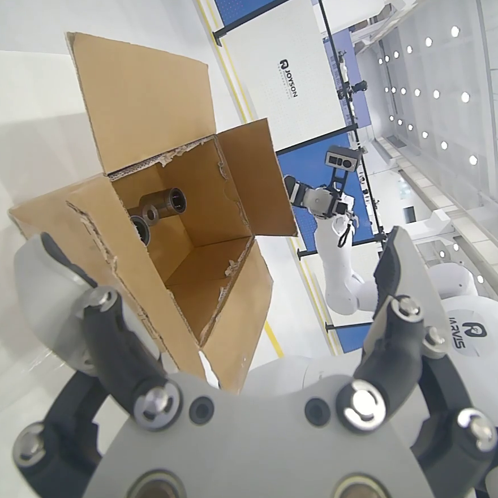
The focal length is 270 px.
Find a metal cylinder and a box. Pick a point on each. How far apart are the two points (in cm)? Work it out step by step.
Metal cylinder: pixel (165, 203), depth ≈ 47.7 cm
Box: pixel (198, 288), depth ≈ 45.7 cm
Gap in the image plane ≈ 15.8 cm
Depth gap = 47.7 - 45.7 = 2.0 cm
Total distance = √(gap in the image plane² + depth gap²) = √(15.8² + 2.0²) = 15.9 cm
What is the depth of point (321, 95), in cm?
284.7
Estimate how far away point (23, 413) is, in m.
0.262
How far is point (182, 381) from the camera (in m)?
0.064
